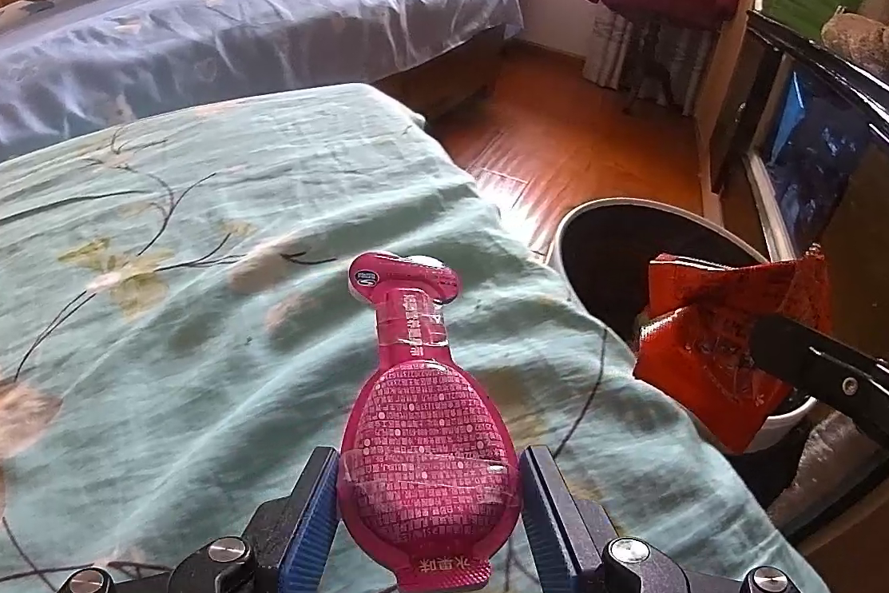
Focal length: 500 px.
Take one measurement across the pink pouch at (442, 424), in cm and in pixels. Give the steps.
True size ≈ 3.8 cm
Edge pixels: (347, 424), (503, 424)
Apparent size = 503 − 347 = 156 px
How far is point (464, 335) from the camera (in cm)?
20.3
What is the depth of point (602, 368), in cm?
18.9
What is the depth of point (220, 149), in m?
0.304
